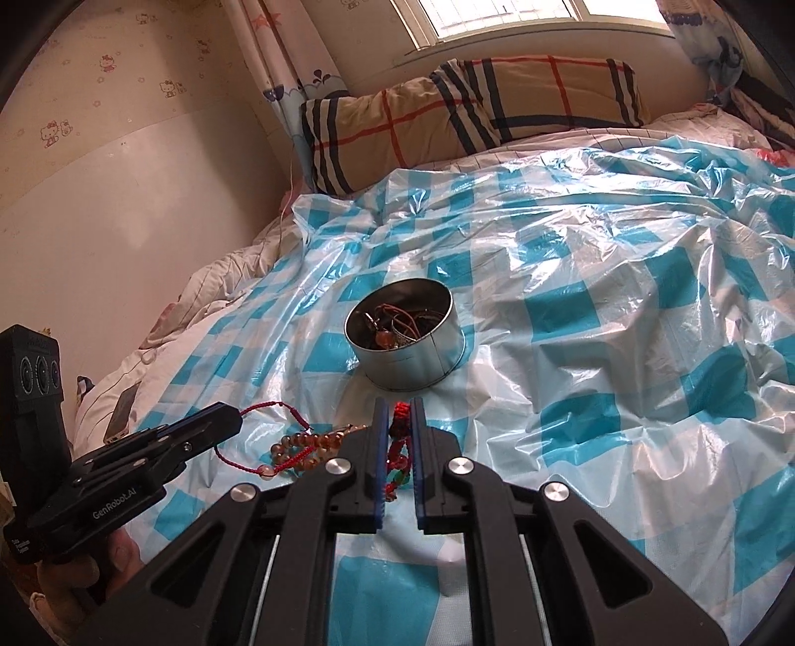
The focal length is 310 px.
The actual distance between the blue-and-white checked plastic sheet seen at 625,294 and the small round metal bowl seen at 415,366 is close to 175 mm.
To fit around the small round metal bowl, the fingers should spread 87 mm.
